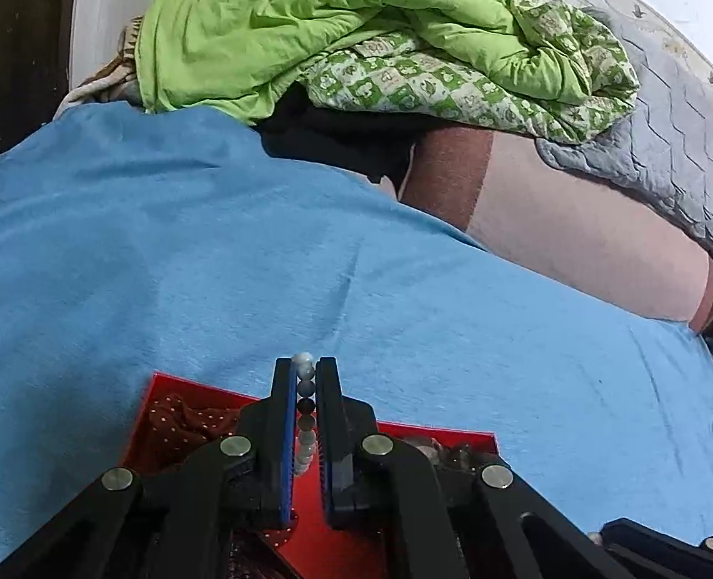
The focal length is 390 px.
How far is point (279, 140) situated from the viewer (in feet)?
1.708

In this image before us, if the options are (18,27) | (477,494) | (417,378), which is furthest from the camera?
(18,27)

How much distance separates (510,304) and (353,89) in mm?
365

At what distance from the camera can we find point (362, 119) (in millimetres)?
539

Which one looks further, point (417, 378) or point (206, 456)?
point (417, 378)

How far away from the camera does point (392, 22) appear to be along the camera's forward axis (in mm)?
505

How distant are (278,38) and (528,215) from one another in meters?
0.455

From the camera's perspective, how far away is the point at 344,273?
384 mm

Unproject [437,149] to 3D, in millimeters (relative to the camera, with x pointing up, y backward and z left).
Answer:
(210, -550, -128)

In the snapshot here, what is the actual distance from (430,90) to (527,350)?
367mm

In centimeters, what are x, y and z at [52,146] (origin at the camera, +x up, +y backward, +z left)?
(18.3, -35.3, 38.5)

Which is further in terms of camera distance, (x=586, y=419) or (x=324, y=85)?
(x=324, y=85)

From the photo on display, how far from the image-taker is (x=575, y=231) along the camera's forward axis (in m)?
0.557

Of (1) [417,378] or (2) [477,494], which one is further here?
(1) [417,378]

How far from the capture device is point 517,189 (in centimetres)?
53.9

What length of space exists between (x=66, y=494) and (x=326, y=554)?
0.153 meters

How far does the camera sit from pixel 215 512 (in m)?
0.060

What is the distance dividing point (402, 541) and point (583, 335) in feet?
1.711

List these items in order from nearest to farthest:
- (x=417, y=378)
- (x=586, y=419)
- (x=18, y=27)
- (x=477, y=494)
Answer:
(x=477, y=494) < (x=417, y=378) < (x=586, y=419) < (x=18, y=27)

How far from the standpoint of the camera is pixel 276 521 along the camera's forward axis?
66mm

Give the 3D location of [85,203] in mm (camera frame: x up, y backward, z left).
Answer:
(86, -310, 270)

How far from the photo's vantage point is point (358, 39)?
500mm

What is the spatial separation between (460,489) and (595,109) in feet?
2.085
